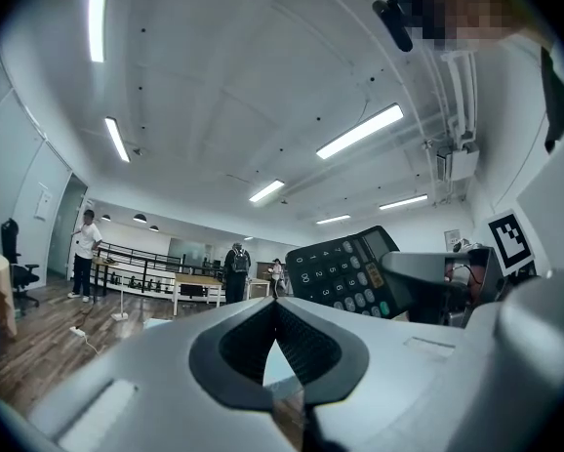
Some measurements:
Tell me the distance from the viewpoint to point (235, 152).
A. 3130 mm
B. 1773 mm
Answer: A. 3130 mm
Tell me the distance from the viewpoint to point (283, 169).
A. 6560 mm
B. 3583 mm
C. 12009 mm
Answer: B. 3583 mm
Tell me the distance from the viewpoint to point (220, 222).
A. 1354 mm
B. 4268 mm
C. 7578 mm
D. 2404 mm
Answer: B. 4268 mm
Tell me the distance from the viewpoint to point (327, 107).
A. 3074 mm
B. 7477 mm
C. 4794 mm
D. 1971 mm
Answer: D. 1971 mm
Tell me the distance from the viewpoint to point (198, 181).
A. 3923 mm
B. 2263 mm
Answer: A. 3923 mm
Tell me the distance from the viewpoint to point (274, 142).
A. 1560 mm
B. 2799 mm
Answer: B. 2799 mm
